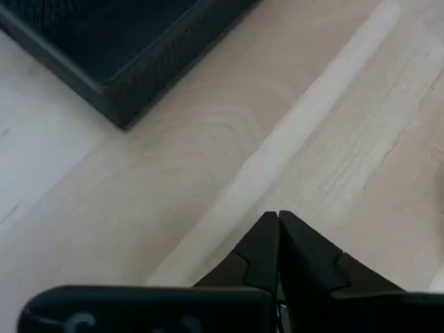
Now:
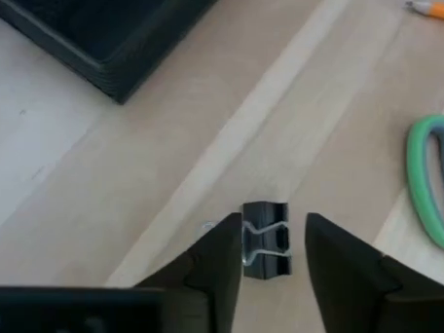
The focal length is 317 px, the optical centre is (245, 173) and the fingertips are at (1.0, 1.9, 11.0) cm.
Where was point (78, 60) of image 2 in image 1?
[75, 79]
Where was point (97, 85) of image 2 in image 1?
[97, 107]
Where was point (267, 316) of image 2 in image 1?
out of view
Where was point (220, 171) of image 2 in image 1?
[239, 215]
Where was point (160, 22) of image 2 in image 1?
[176, 39]
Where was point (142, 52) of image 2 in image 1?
[153, 72]
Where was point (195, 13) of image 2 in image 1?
[219, 29]
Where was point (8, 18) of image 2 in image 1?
out of view
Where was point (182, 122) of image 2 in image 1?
[196, 154]
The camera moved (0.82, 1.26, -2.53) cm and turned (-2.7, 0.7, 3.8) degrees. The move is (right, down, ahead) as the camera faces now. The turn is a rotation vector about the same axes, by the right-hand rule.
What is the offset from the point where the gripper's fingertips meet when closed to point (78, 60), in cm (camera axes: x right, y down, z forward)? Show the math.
Match in image 1: (75, 79)
Lens distortion: small
Corrected for the turn = (75, 79) rotated by (2.7, -0.7, -3.8) degrees = (61, 74)
Parallax in x = 61 - 78 = -17 px
Pixels from centre = 61 - 245 = -184 px
Depth = (focal length * move right - pixels from centre * move ahead) / parallax = (317 * 0.82 - (-184) * (-2.53)) / (-17) = (259.94 - 465.52) / (-17) = -205.58 / (-17) = 12.1 cm
Right of the camera = (x - centre x) * depth / focal length = (78 - 245) * 12.1 / 317 = -6.4 cm
Down from the camera = (y - centre y) * depth / focal length = (60 - 173) * 12.1 / 317 = -4.3 cm
Offset = (right, down, depth) - fingertips = (-6.4, -4.3, 12.1) - (1.0, 1.9, 11.0) = (-7.4, -6.2, 1.1) cm
If I closed now, would that point be between the fingertips? no
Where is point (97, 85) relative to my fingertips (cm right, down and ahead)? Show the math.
Match in image 1: (97, 107)
Lens distortion: small
Corrected for the turn = (97, 107) rotated by (2.7, -0.7, -3.8) degrees = (86, 101)
Parallax in y = 101 - 85 = 16 px
Pixels from centre = 101 - 173 = -72 px
Depth = (focal length * move down - pixels from centre * move ahead) / parallax = (317 * 1.26 - (-72) * (-2.53)) / 16 = (399.42 - 182.16) / 16 = 217.26 / 16 = 13.6 cm
Right of the camera = (x - centre x) * depth / focal length = (97 - 245) * 13.6 / 317 = -6.3 cm
Down from the camera = (y - centre y) * depth / focal length = (85 - 173) * 13.6 / 317 = -3.8 cm
Offset = (right, down, depth) - fingertips = (-6.3, -3.8, 13.6) - (1.0, 1.9, 11.0) = (-7.3, -5.7, 2.6) cm
If I closed now, would that point be between the fingertips? no
